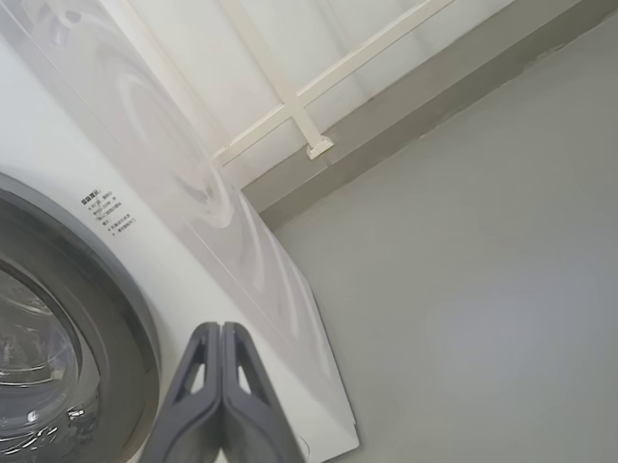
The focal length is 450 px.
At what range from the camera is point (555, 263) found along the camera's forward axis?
2.269ft

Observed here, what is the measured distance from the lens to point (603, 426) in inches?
19.51

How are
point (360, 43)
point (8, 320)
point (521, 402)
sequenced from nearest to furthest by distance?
1. point (8, 320)
2. point (521, 402)
3. point (360, 43)

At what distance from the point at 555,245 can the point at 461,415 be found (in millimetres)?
296

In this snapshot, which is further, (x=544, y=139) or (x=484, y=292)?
(x=544, y=139)

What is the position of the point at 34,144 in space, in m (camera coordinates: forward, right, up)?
(0.343, -0.233, 0.077)

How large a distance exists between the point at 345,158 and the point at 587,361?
71.7cm

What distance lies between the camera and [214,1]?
42.05 inches

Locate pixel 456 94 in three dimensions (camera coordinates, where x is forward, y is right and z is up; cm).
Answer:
(114.7, 33.3, 31.6)

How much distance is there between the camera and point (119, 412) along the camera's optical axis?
0.440 m

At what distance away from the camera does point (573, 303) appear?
62.8 centimetres

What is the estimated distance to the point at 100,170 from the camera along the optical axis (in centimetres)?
36.5

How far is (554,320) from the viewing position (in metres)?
0.622

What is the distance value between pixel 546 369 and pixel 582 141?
1.519 feet

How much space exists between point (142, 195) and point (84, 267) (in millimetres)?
85

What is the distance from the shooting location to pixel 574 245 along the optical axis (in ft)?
2.298

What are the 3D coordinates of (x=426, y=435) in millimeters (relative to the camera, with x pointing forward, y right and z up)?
(576, 144, -255)

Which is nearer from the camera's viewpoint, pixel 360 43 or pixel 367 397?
pixel 367 397

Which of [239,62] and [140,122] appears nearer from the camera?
[140,122]

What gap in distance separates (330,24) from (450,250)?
2.196ft

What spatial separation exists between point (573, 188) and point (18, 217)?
0.791 metres

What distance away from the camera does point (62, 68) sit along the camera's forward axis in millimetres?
375

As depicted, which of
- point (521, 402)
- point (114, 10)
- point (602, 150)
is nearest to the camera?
point (521, 402)
